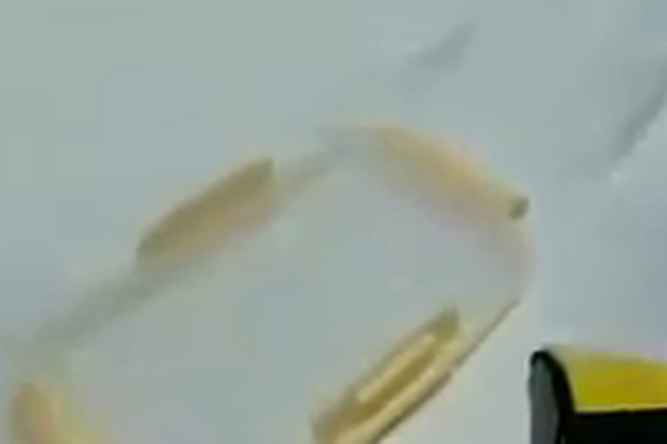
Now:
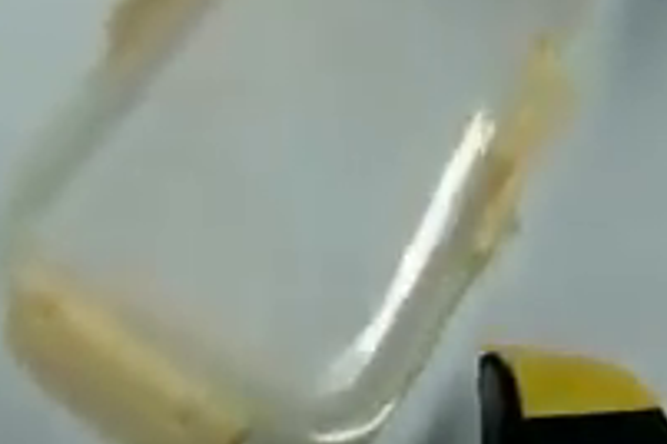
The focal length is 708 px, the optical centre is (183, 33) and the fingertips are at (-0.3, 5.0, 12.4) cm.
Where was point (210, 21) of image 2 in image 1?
[218, 254]
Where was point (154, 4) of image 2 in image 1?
[173, 234]
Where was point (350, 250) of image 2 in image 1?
[253, 429]
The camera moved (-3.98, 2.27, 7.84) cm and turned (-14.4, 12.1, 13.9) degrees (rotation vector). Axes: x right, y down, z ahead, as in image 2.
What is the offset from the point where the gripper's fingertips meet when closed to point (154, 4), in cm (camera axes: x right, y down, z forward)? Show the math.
Match in image 1: (173, 234)
Lens distortion: small
With the camera's turn undone = (173, 234) rotated by (14.4, -12.1, -13.9) degrees = (52, 69)
Parallax in x = 52 - 154 = -102 px
Pixels from centre = 52 - 183 = -131 px
Depth = (focal length * move right - pixels from centre * move ahead) / parallax = (708 * (-3.98) - (-131) * 7.84) / (-102) = (-2817.84 - (-1027.04)) / (-102) = -1790.8 / (-102) = 17.6 cm
Right of the camera = (x - centre x) * depth / focal length = (154 - 183) * 17.6 / 708 = -0.7 cm
Down from the camera = (y - centre y) * depth / focal length = (4 - 33) * 17.6 / 708 = -0.7 cm
From the fingertips = (right, down, depth) - fingertips = (-0.7, -0.7, 17.6) - (-0.3, 5.0, 12.4) = (-0.4, -5.7, 5.2) cm
Between the fingers? no
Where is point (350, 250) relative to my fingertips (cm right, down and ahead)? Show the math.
Match in image 1: (253, 429)
Lens distortion: too large to triangulate
Depth by eye ~ 15.9 cm
Right of the camera ~ 3.9 cm
Down from the camera ~ 5.2 cm
From the fingertips = (right, down, depth) - fingertips = (3.9, 5.2, 15.9) - (-0.3, 5.0, 12.4) = (4.2, 0.2, 3.5) cm
Between the fingers? no
